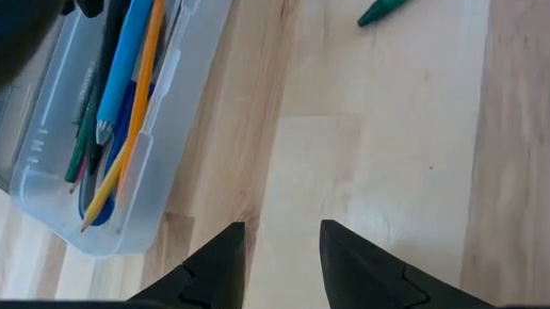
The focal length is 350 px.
Input: How far is it, along the gripper's heading, from the fingertips to the orange pencil @ (140, 103)?
Output: 114 millimetres forward.
Input: How far above or below the gripper's pointing line does the green pen @ (374, 13) sit in the in-hand camera?
Output: 72 millimetres up.
Input: How far are the pincers' tips from the blue pen @ (133, 31)?
Output: Around 191 millimetres to the blue pen @ (133, 31).
Input: Which way is the green pen @ (374, 13) from the gripper, left or right?
Output: Right, as far as I can tell.
Input: Please say if the orange pencil @ (140, 103) is on the left or right of the tool.
Output: Left for the orange pencil @ (140, 103).
Input: After a 30 millimetres push forward along its pointing axis, is the end effector still shy of the green pen @ (374, 13)?
Output: yes
